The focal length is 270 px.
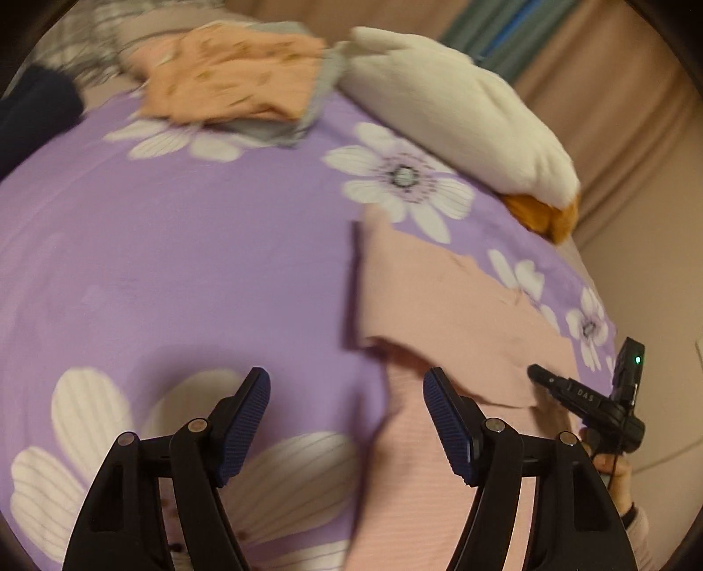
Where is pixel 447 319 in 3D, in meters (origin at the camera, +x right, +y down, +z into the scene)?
(0.095, 0.017, 0.254)

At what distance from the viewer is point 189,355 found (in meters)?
0.142

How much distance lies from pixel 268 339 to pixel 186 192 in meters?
0.167

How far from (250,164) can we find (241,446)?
0.298 m

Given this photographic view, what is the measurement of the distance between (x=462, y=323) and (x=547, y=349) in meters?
0.186

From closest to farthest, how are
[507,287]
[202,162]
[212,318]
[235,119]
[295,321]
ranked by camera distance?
[212,318], [295,321], [202,162], [235,119], [507,287]

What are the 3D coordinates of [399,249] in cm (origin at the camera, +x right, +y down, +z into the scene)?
(5.1, -5.5, 28.0)

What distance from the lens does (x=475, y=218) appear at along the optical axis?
411 millimetres

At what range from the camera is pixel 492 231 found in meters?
0.419

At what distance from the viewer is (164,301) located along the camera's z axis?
15.1cm

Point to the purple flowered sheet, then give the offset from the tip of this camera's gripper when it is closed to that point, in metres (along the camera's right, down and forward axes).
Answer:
(176, 242), offset (-0.136, -0.081, 0.048)

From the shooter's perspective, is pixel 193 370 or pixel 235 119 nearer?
pixel 193 370

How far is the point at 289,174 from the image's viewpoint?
29.3cm

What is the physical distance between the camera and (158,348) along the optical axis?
13.4 centimetres

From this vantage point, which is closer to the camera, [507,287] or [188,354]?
[188,354]

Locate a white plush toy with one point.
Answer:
[462,101]

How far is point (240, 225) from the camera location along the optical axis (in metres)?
0.218

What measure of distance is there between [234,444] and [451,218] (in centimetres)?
42.9

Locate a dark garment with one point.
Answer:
(35,119)

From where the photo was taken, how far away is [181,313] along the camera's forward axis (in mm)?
154
